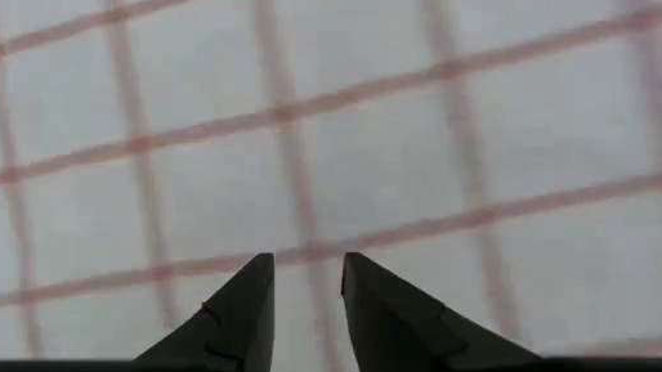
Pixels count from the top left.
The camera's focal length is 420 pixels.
Can you confirm the cloth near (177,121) lies to the right of the end effector? True or false? False.
On the wrist camera, does the arm need to shift up or down to be pointed dead at the cloth? up
Ignoring left-right and up-down, how far ahead of the fingers along the gripper's pointing direction is the cloth (centimetres)? No need to be exact. 9
